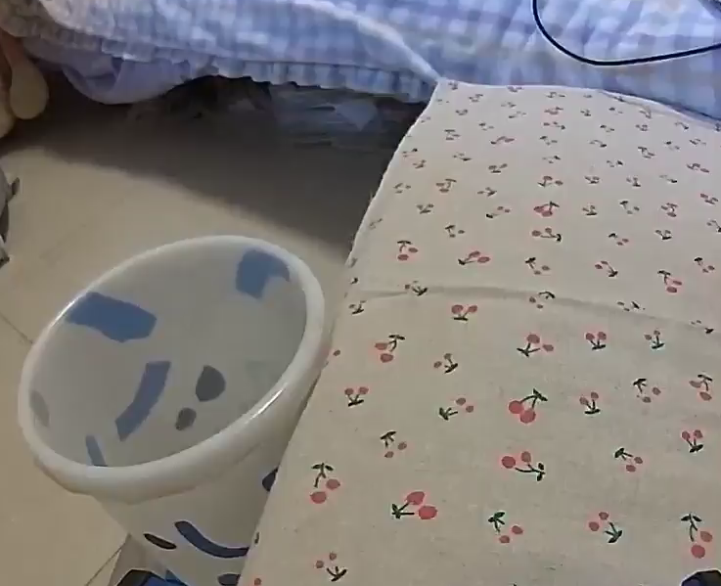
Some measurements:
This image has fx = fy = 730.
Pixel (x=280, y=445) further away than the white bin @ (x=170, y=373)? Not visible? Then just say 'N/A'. no
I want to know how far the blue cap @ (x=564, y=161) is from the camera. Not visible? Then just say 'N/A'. N/A
